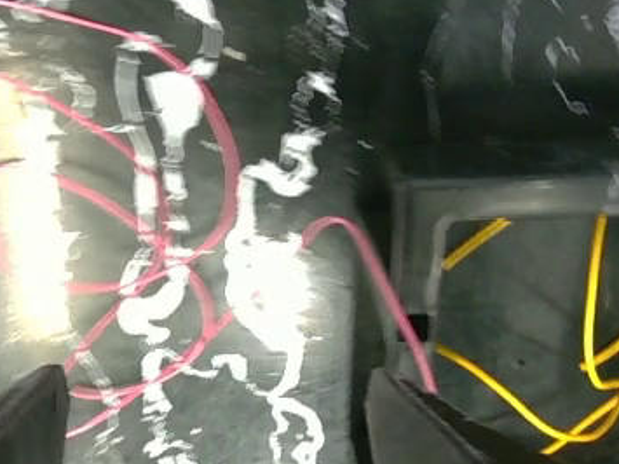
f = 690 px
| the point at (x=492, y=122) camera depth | 22.7cm. |
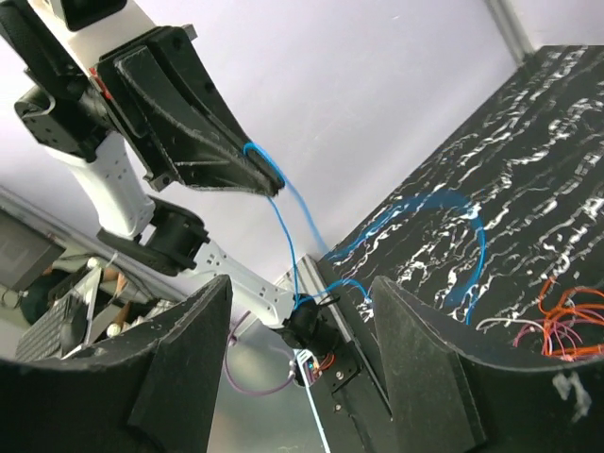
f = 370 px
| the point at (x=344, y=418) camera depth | 61.1cm. |
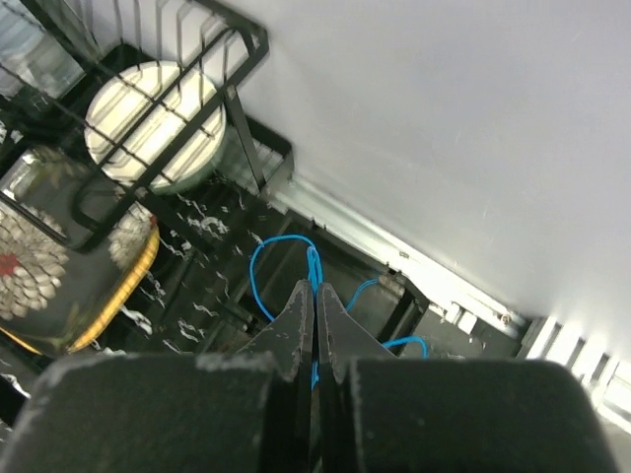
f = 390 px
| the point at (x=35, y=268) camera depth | 43.9cm. |
